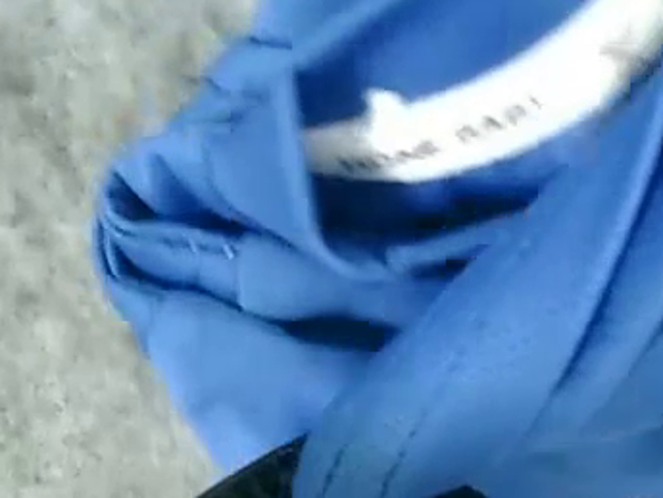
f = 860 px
Question: Which is closer: point column 145, row 16, point column 33, row 387?
[A] point column 145, row 16
[B] point column 33, row 387
Answer: [A]

Question: Point column 50, row 45 nearer to the lens than point column 29, row 393?
[A] No
[B] Yes
Answer: [B]

Question: distance camera point column 143, row 460
[A] 0.176 m
[B] 0.655 m
[C] 0.339 m
Answer: [A]

Question: How far apart, point to point, are point column 127, row 158 and point column 33, row 387?
[A] 0.037 m
[B] 0.052 m
[C] 0.026 m
Answer: [B]

